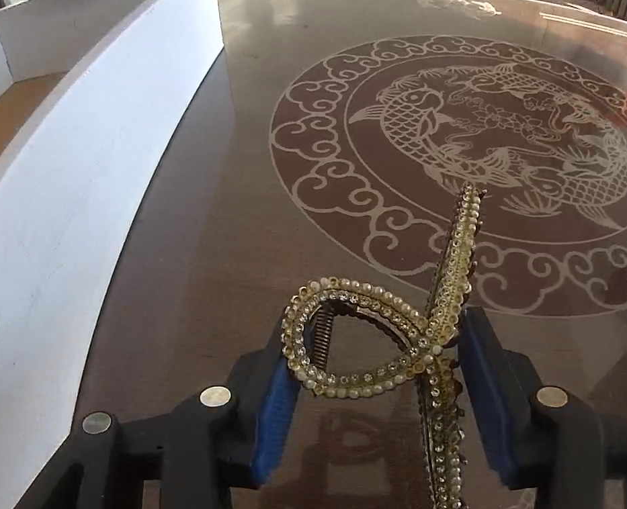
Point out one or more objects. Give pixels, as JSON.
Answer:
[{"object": "long white open box", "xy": [19, 217]}, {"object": "glass table", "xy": [322, 29]}, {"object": "gold hair clip", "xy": [447, 284]}]

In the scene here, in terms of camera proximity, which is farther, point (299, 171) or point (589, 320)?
point (299, 171)

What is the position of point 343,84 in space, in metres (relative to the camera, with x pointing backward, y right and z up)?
(-0.323, 0.023, 0.142)

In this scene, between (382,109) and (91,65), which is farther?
(382,109)

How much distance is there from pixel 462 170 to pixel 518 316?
0.110 meters

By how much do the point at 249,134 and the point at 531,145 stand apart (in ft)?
0.690

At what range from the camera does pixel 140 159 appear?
0.826ft

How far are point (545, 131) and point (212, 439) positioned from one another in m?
0.313

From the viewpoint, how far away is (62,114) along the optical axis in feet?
0.570

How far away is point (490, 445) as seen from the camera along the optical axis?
73mm

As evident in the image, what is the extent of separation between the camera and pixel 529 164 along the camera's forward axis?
0.254m

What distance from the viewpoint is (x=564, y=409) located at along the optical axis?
65 millimetres

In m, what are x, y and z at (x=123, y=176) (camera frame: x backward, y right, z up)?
(-0.233, -0.119, 0.044)

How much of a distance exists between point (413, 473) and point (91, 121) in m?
0.235

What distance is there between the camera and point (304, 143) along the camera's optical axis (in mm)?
278

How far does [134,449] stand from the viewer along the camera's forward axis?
0.073 meters

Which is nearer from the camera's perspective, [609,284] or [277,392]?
[277,392]

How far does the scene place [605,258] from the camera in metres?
0.202
